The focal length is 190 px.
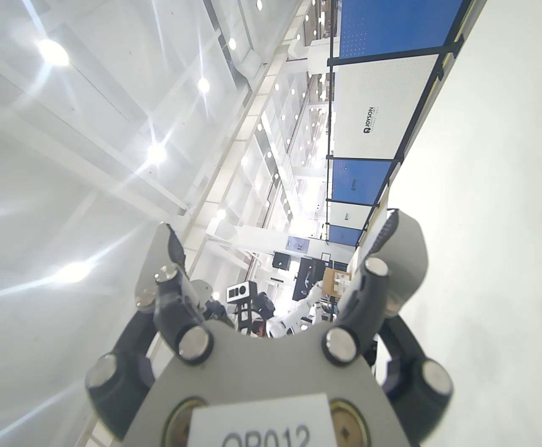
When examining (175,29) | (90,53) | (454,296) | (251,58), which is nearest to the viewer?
(454,296)

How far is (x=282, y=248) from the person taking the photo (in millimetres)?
4173

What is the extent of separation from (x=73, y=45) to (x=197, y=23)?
7.116 ft

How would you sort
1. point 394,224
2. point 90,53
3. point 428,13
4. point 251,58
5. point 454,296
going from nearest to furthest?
point 394,224 < point 454,296 < point 428,13 < point 90,53 < point 251,58

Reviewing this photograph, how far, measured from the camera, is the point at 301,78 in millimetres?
5638

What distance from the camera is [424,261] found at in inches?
3.24

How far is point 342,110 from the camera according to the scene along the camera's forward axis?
243.8 centimetres

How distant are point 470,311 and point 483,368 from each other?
1.95 inches

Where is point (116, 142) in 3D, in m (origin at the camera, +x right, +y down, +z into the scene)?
(-2.563, -1.030, 2.907)

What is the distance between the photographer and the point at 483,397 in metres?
0.17

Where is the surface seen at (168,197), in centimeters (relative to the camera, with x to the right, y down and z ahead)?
(-217.5, -23.3, 358.7)

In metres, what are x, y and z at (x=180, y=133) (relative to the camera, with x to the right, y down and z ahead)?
(-1.957, -1.458, 3.602)

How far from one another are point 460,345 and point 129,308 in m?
4.64

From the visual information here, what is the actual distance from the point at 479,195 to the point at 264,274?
5.41m

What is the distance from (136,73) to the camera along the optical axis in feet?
9.75

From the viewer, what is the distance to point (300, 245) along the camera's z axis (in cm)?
421.4

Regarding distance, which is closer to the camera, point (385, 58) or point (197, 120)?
point (385, 58)

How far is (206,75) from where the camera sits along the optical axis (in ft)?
12.70

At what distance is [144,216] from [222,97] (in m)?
3.00

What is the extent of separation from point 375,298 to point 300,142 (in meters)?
6.22

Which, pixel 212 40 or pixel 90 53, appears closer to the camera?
pixel 90 53

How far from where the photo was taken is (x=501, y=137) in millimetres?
193
